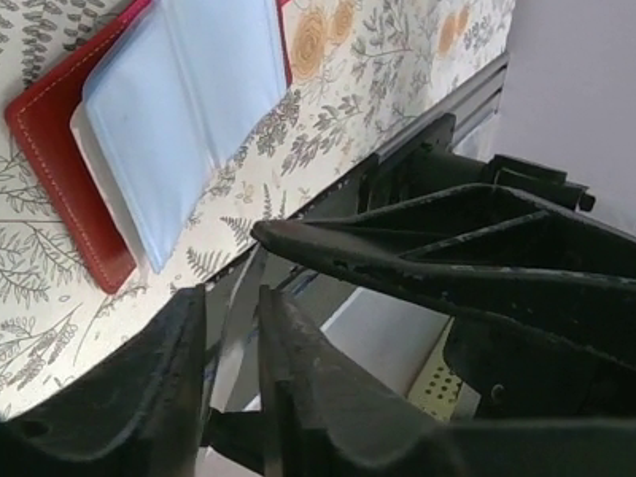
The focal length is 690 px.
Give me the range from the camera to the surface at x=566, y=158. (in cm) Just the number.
87.0

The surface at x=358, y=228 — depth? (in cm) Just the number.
18.9

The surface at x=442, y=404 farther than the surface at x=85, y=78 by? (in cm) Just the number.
67.3

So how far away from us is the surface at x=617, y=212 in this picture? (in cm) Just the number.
86.6

